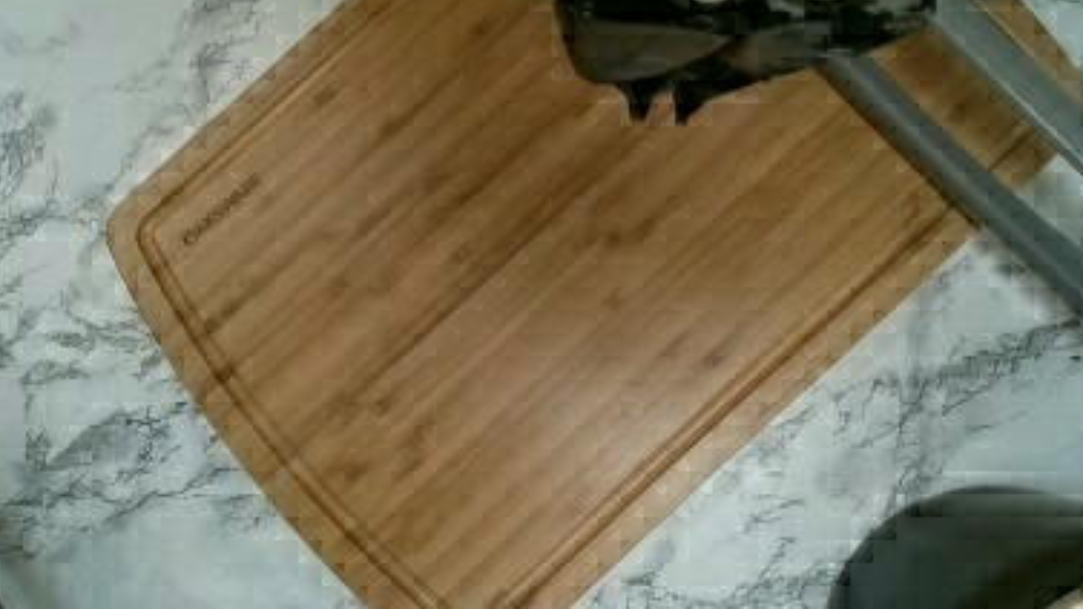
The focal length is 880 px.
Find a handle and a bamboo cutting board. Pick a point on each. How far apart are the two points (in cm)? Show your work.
Handle: at (972, 170), depth: about 39.1 cm
Bamboo cutting board: at (489, 320), depth: about 42.3 cm
Offset in the image plane: about 22.3 cm
Depth offset = 42.3 - 39.1 = 3.2 cm
Straight-line distance = sqrt(offset in the image plane^2 + depth offset^2) = sqrt(22.3^2 + 3.2^2) = 22.5 cm
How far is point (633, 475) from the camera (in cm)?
40.8
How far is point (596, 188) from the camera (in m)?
0.427
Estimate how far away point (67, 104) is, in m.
0.465
